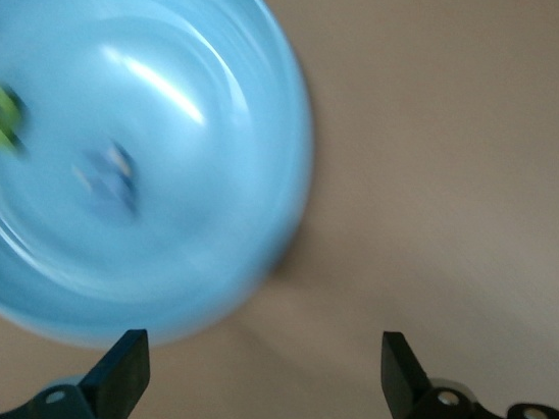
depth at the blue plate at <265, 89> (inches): 7.4
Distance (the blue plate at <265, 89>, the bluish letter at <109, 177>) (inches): 3.6
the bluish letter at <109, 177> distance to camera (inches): 8.0
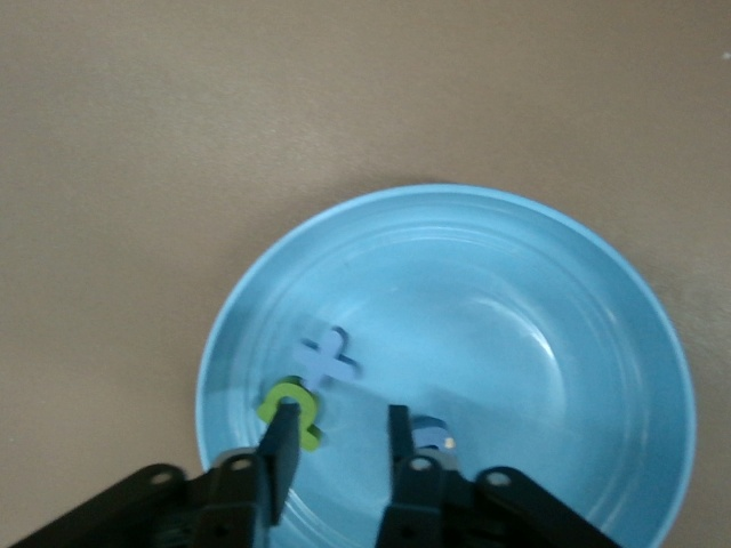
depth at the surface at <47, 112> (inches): 7.9
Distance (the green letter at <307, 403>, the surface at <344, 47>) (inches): 6.1
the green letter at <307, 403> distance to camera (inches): 7.8
